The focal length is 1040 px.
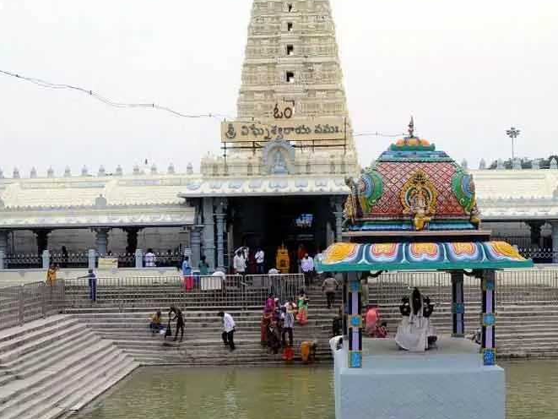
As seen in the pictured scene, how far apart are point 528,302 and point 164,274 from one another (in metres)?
12.1

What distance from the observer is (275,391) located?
20.4 metres

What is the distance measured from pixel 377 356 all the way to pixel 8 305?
1042 centimetres

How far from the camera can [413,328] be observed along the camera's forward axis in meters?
16.0

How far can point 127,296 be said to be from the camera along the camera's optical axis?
27893 millimetres

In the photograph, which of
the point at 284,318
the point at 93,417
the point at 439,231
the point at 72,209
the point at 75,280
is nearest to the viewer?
the point at 439,231

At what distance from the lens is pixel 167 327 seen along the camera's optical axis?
84.4 feet

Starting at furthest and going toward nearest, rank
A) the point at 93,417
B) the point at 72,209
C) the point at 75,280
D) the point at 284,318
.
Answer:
the point at 72,209 > the point at 75,280 > the point at 284,318 > the point at 93,417

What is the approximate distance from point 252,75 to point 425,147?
24.2 m

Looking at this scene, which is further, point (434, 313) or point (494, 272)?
point (434, 313)

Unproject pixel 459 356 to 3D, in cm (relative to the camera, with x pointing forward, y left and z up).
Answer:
(1502, -261, -213)

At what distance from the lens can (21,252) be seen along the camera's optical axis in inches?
1516

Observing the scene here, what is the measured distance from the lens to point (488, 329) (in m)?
15.2

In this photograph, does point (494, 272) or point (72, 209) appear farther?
point (72, 209)

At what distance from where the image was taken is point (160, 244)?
37.7 meters

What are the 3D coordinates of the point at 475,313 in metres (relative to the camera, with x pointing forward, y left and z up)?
(26.36, -5.00, -2.65)

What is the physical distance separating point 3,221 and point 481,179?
1672 cm

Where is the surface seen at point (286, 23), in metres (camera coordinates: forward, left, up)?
(39.73, -0.29, 7.09)

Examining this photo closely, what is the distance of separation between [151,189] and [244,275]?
10.6 m

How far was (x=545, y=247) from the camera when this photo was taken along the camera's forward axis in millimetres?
36382

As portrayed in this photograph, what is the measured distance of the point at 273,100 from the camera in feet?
126

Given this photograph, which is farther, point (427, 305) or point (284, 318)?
point (284, 318)

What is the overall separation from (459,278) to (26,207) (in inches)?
869
